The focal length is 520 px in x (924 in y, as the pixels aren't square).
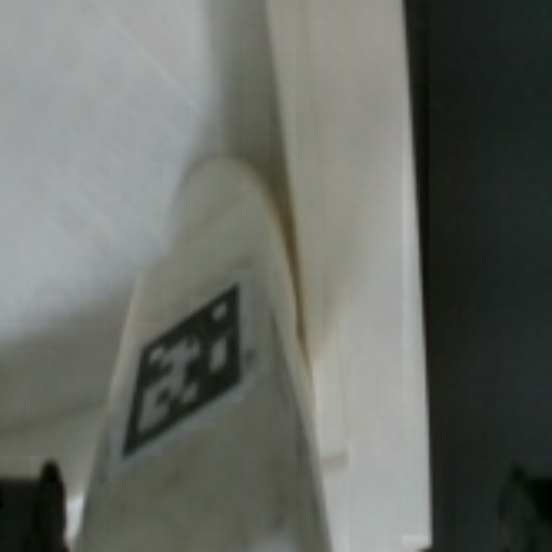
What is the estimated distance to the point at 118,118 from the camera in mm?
137

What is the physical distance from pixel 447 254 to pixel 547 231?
28 millimetres

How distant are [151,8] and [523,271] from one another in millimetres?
113

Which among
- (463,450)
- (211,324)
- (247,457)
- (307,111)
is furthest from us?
(463,450)

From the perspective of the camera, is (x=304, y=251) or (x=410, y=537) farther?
(x=410, y=537)

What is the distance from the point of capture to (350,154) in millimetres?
117

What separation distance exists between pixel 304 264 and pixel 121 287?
0.057 m

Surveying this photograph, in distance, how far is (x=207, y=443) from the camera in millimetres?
73

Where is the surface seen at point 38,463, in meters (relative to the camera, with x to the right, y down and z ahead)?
(-0.066, 0.029, 0.144)

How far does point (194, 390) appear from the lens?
8.3 cm

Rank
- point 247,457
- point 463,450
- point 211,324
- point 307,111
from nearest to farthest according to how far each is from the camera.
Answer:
1. point 247,457
2. point 211,324
3. point 307,111
4. point 463,450

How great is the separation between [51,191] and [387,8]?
0.091 metres

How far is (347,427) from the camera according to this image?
0.133 metres

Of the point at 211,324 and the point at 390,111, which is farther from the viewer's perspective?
the point at 390,111

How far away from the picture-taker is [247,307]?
9.1 cm

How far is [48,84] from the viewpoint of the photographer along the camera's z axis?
13.3cm

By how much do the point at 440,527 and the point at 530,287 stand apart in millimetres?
52

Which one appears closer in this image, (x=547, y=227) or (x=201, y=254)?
(x=201, y=254)

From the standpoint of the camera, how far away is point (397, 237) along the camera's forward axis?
122 millimetres

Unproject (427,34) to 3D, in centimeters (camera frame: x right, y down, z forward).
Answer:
(4.0, -3.6, 13.9)

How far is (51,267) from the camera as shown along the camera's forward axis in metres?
0.144

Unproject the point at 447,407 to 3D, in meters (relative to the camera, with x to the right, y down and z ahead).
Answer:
(0.052, 0.023, 0.166)

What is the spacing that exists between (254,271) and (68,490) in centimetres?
6.8
